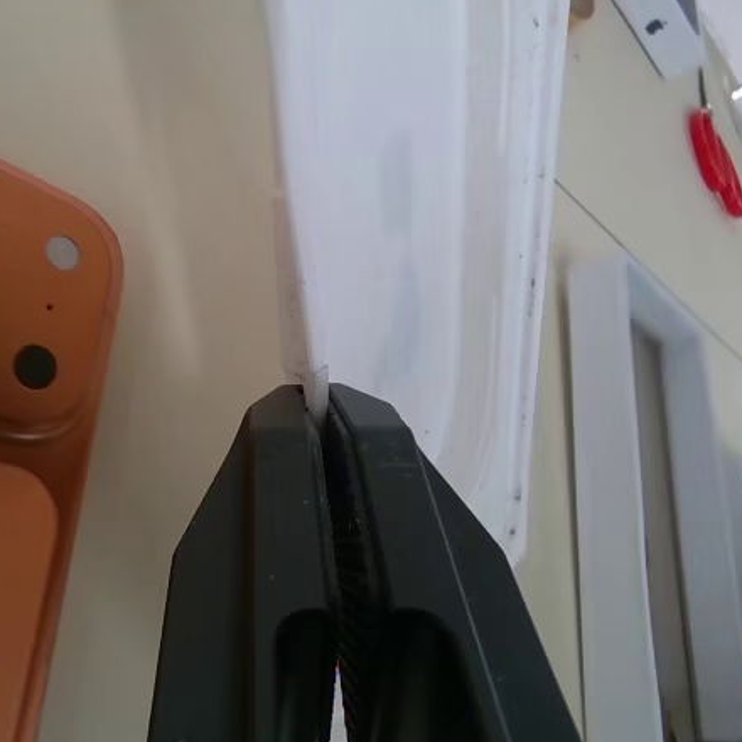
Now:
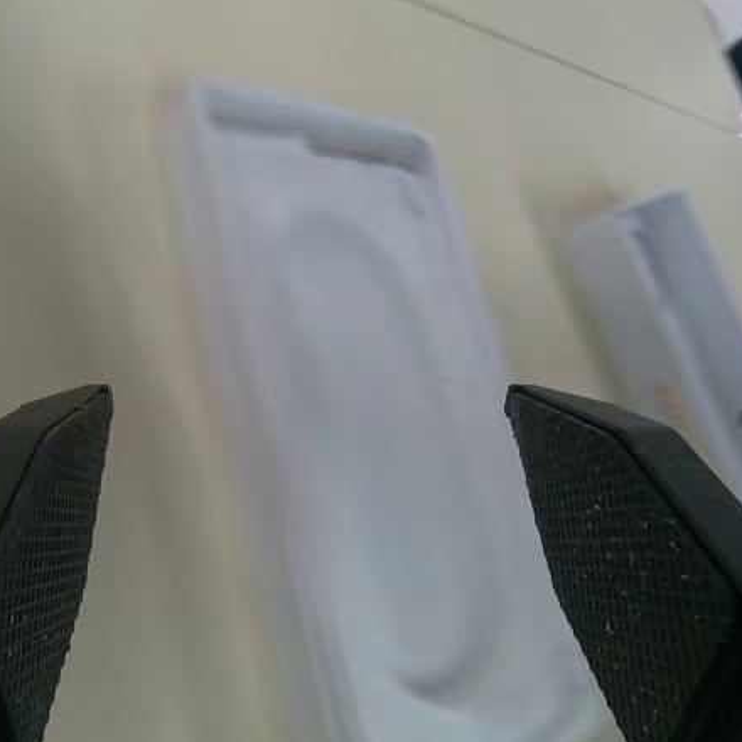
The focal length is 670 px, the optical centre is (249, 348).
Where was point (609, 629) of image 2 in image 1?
on the gripper
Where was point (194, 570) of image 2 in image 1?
hidden
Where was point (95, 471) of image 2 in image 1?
on the gripper
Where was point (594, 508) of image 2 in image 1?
on the gripper
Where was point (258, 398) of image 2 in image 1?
hidden
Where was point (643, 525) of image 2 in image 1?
on the gripper
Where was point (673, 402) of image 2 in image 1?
out of view
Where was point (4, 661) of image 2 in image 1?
on the gripper
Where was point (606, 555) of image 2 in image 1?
on the gripper
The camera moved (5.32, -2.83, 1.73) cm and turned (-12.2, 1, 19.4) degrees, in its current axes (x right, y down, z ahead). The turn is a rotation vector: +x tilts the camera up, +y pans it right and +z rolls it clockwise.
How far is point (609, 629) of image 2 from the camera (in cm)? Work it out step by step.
Same point in image 1: it moves with the camera, so can't triangulate
Depth by eye ≈ 7.4 cm
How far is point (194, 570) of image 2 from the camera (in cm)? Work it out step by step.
Same point in image 1: hidden, so can't triangulate
Depth by eye ≈ 14.5 cm
